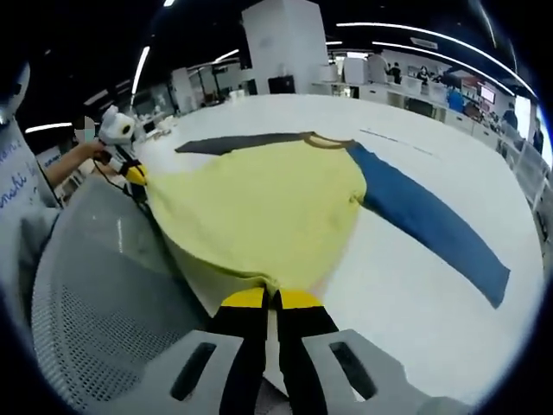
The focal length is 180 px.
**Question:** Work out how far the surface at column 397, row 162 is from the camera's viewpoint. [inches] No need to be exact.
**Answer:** Estimated at 13 inches.

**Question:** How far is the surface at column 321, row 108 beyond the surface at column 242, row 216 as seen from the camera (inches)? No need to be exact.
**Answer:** 19 inches, approximately.

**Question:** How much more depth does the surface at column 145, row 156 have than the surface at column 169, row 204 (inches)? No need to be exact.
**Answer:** Looks like 16 inches.

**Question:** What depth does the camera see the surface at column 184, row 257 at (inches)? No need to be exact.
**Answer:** Somewhere near 9 inches.

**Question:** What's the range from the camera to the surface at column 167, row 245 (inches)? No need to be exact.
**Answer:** Somewhere near 10 inches.

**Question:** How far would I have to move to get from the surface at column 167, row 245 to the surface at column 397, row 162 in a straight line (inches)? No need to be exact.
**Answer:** I'd say 19 inches.

